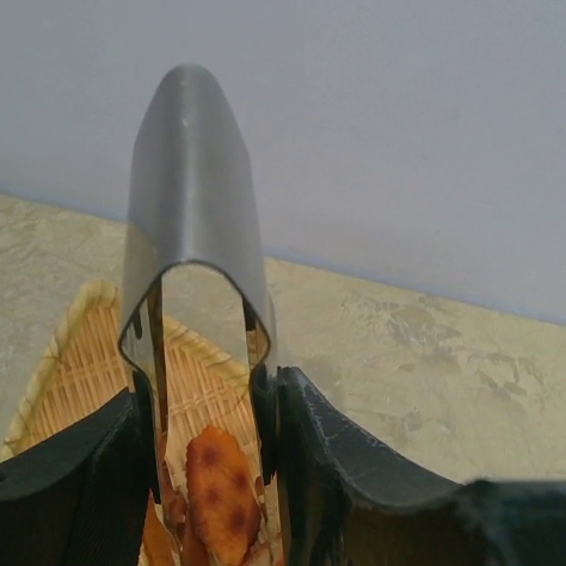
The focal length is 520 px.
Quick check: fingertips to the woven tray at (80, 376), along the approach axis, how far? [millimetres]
79 millimetres
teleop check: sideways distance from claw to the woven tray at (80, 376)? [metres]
left 0.090 metres
